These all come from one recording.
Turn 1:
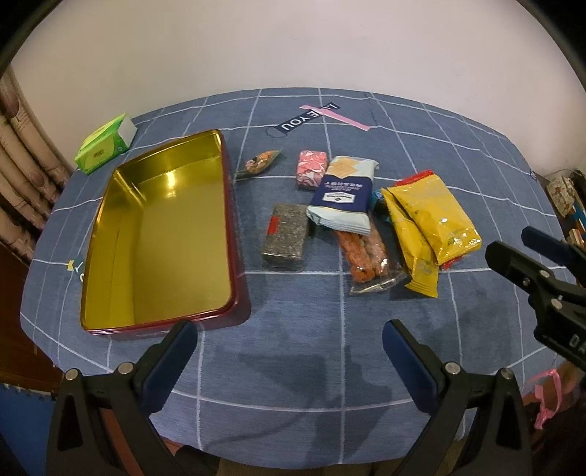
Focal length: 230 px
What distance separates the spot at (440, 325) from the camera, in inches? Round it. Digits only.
7
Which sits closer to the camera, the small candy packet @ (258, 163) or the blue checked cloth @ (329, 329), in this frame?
blue checked cloth
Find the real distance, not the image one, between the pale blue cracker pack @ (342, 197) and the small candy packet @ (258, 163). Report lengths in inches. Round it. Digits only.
5
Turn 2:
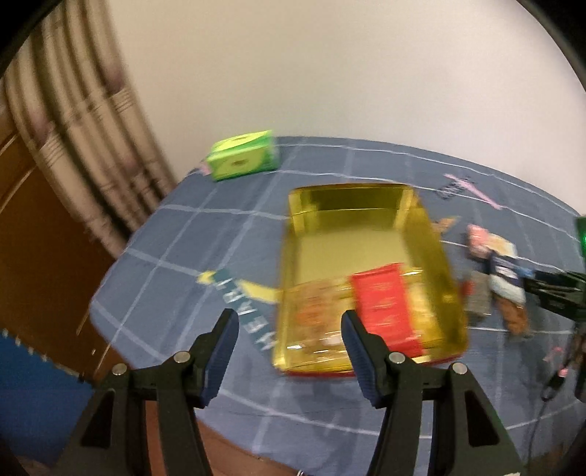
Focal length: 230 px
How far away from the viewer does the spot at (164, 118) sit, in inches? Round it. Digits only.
24
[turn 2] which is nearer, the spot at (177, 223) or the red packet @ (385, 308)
red packet @ (385, 308)
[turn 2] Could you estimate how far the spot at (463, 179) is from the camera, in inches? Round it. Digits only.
13
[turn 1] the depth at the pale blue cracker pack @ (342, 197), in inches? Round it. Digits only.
8
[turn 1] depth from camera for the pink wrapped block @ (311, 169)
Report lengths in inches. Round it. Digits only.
9
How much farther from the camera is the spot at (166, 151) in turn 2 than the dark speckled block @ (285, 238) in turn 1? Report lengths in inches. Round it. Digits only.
21
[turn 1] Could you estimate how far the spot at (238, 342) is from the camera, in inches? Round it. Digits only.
7
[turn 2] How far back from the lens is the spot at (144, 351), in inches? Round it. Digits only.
9
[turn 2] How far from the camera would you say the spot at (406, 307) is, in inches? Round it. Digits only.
7
